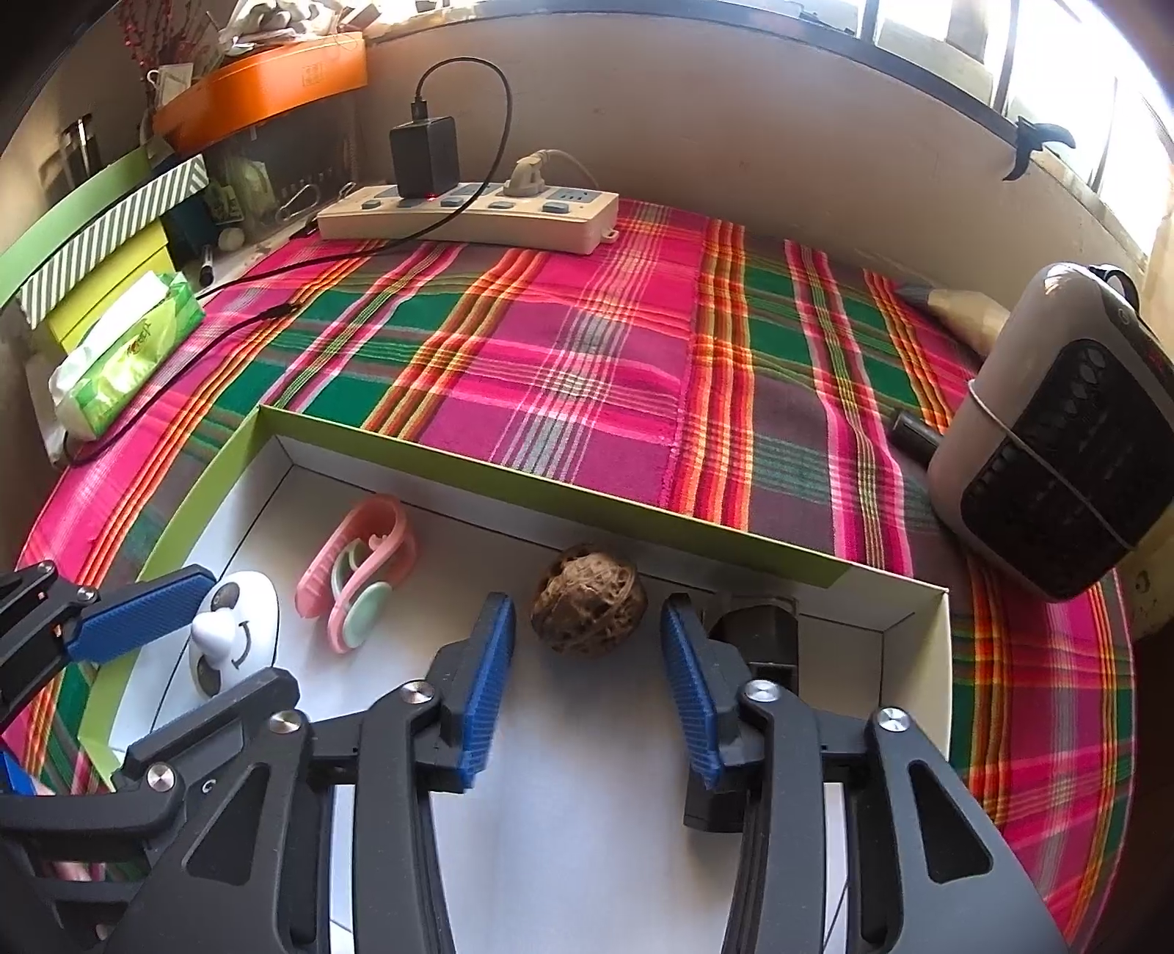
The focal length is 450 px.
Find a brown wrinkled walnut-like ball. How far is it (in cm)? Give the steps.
Location: (587, 599)
Endpoints: (564, 652), (613, 555)
Size in pixels = √((613 - 564)² + (652 - 555)²) = 109 px
True size ≈ 2.8 cm
Distance from the camera = focal length × true size / size in pixels = 450 × 2.8 / 109 = 11.6 cm
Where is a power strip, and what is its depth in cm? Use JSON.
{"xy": [475, 214], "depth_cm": 26.4}
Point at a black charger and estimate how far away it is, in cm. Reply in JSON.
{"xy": [424, 153], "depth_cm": 25.1}
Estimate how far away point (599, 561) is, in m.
0.112
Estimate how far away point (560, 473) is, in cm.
16.2
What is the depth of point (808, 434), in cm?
18.1
